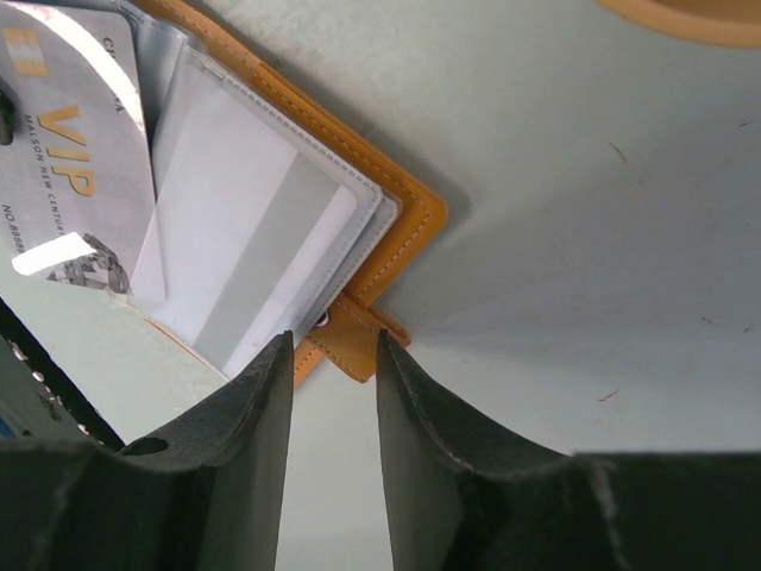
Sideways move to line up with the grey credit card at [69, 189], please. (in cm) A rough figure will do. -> That's 8 centimeters left.
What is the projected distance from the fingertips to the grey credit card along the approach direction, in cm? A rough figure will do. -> The grey credit card is 3 centimeters ahead.
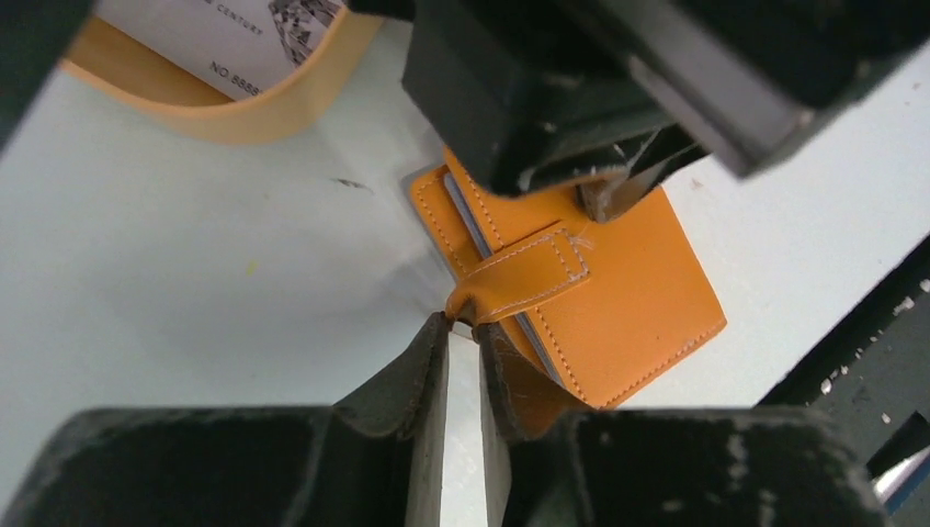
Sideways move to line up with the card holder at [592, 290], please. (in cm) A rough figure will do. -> That's 4 centimeters right.
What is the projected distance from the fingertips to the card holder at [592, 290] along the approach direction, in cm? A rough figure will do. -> The card holder at [592, 290] is 1 centimeter ahead.
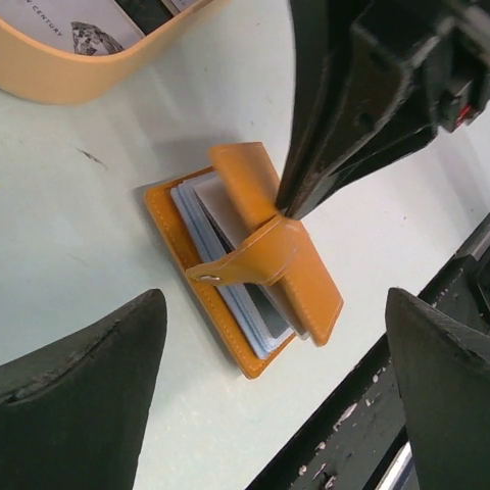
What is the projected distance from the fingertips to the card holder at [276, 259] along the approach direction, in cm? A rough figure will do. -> The card holder at [276, 259] is 4 centimeters ahead.
